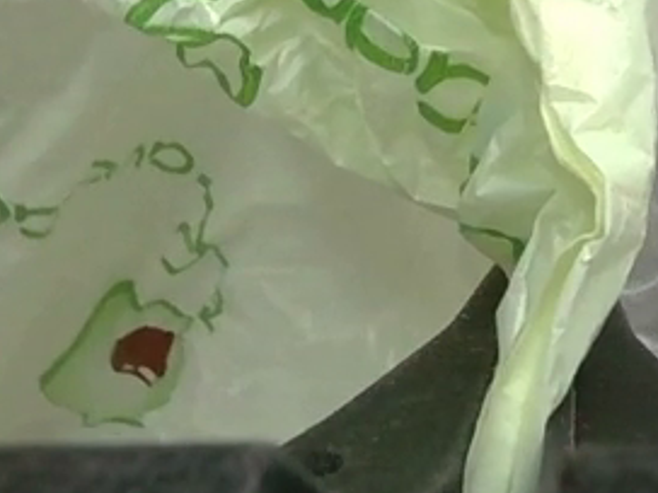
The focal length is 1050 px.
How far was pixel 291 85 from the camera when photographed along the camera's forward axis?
126 millimetres

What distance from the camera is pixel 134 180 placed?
209 mm

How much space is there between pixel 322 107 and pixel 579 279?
0.043 m

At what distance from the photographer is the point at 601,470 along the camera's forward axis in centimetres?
3.3

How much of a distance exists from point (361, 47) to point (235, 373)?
4.55 inches

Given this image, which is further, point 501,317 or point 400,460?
point 501,317

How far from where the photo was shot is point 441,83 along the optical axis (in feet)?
0.386

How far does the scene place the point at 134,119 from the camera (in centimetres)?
19.8

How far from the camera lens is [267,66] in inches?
4.93

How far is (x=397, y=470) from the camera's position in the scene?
0.076m

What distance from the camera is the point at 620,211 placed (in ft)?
0.317

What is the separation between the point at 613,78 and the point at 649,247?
45.5 cm

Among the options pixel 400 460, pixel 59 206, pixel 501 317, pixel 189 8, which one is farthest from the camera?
pixel 59 206

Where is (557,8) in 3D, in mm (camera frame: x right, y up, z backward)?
(23, 24, -101)

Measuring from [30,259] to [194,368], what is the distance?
38 millimetres

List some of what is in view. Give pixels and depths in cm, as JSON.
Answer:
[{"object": "plastic bag", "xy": [274, 47], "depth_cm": 12.5}]

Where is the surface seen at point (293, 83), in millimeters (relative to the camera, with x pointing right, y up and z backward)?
(-4, 19, -126)
